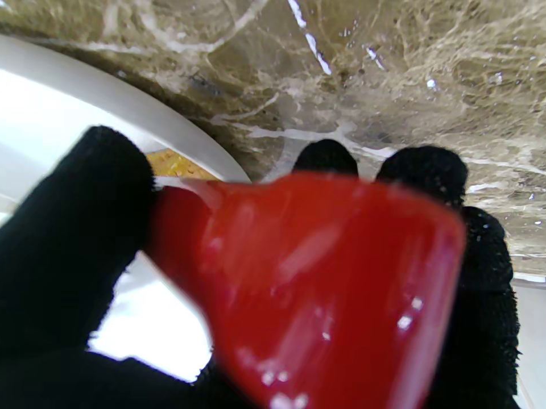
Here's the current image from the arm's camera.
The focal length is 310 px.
(1) From where the camera stands, is point [336, 59] or point [153, 324] closer?
Solution: point [336, 59]
(2) What depth would a depth sensor at the camera report for point [478, 116]?
Solution: approximately 13.8 centimeters
(3) depth of point [45, 104]
Solution: approximately 21.0 centimeters
(4) Point [412, 76] — depth?
Solution: approximately 12.8 centimeters
(5) I'm wondering how far point [336, 59] is from point [522, 171].
Solution: approximately 13.1 centimeters
(6) For this image, is the camera closer to point [522, 171] or not, when compared with point [500, 213]?
Solution: yes
(7) Please determine how far apart point [500, 213] and point [153, 324] are.
Solution: approximately 52.7 centimeters
